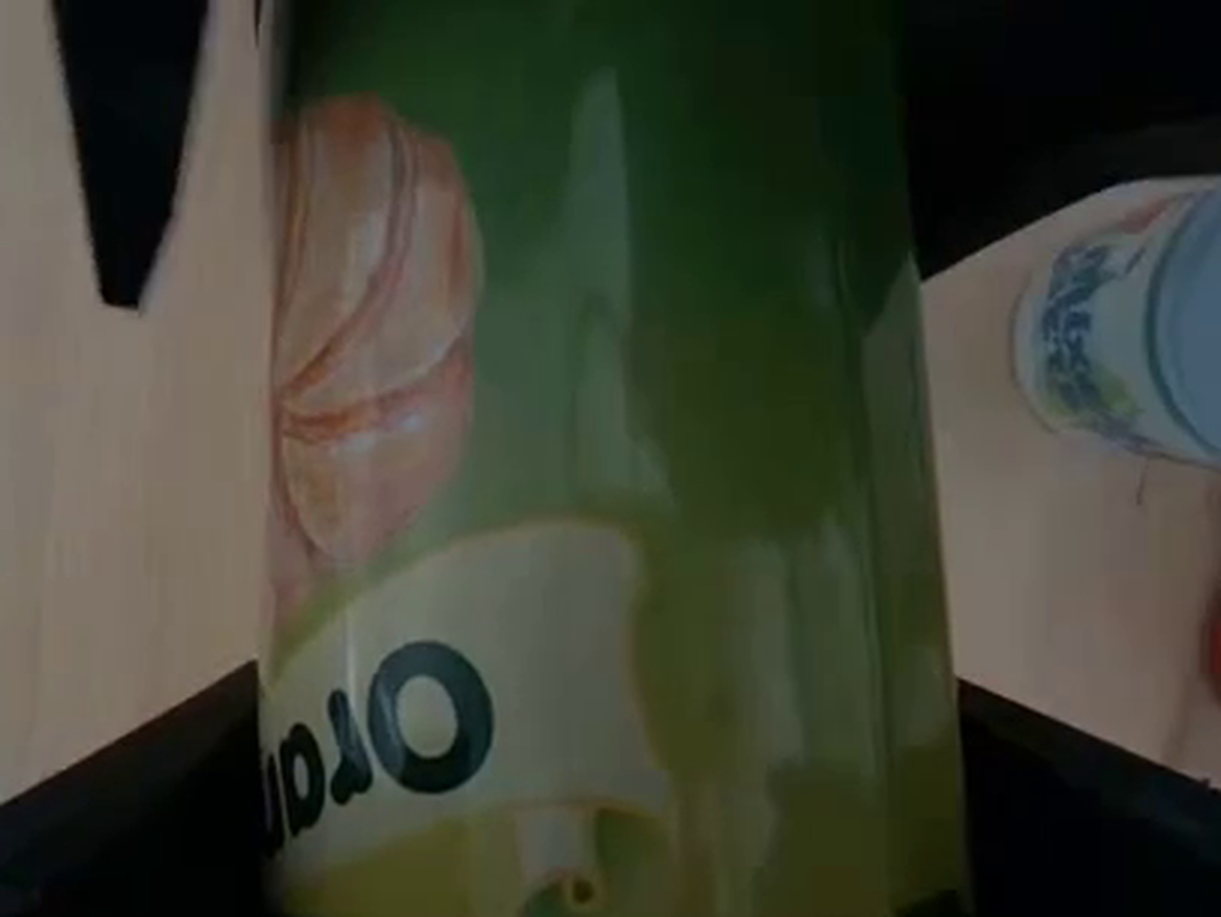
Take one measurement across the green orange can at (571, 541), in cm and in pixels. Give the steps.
Physical size ~ 5.3 cm
Edges: (269, 541), (939, 541)
Size in the image = 939 - 269 = 670 px
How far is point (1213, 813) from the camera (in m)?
0.071
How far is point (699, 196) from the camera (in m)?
0.069
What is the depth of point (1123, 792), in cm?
7.5
